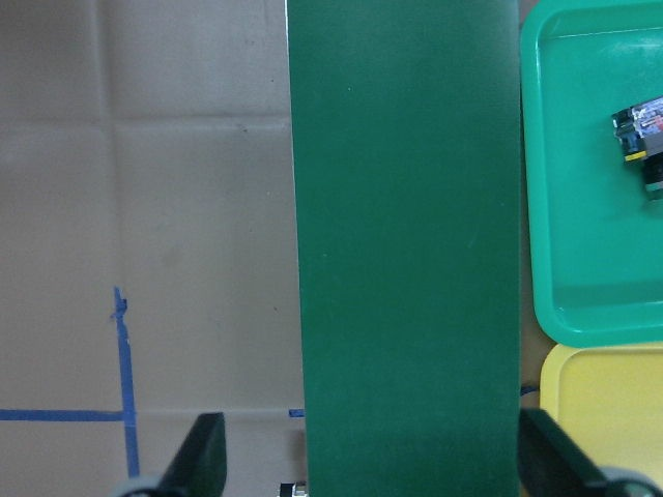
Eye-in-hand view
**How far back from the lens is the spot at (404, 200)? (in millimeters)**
About 315 mm.

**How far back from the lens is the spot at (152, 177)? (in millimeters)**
About 390 mm.

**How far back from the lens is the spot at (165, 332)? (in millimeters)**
About 403 mm.

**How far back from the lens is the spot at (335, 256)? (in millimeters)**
About 320 mm.

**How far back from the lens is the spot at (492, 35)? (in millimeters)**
About 303 mm.

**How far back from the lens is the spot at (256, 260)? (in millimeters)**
About 395 mm.

